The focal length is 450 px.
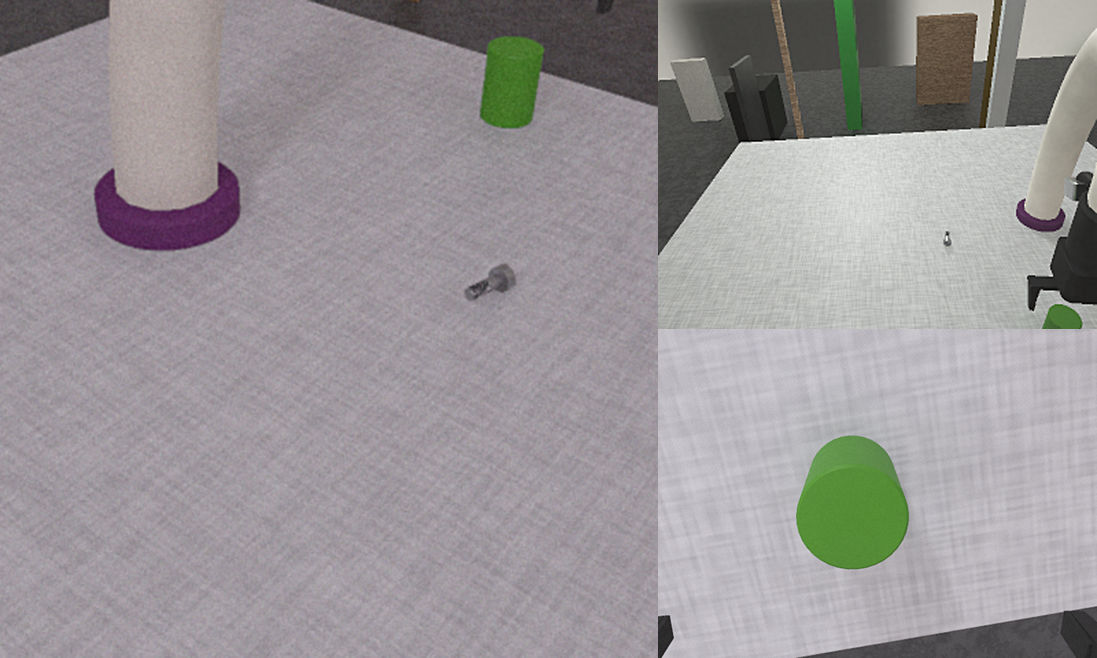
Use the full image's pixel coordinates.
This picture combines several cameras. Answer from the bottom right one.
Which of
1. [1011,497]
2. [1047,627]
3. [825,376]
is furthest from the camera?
[1047,627]

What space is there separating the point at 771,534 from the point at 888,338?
105 millimetres

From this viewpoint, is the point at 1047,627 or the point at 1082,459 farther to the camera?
the point at 1047,627

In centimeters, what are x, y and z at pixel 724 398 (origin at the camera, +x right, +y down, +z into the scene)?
(-6.7, -4.1, 19.7)

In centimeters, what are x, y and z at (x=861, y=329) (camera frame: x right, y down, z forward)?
(-0.7, -6.9, 19.2)

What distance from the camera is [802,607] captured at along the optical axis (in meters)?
0.23

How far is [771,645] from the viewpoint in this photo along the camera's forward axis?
23.6 cm

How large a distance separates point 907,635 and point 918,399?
0.400 feet

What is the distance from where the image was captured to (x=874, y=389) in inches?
7.85

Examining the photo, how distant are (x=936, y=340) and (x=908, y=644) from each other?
1117mm

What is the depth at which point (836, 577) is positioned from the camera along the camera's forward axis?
22.6cm

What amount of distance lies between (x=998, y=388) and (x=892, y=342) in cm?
5.2

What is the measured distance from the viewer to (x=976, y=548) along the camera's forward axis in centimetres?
22.6

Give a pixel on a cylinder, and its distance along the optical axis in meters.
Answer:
(852, 505), 0.157 meters

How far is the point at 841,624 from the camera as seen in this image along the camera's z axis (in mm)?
235

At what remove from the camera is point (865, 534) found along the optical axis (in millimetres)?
160

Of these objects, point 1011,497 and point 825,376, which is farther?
point 1011,497

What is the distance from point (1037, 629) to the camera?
121.5cm
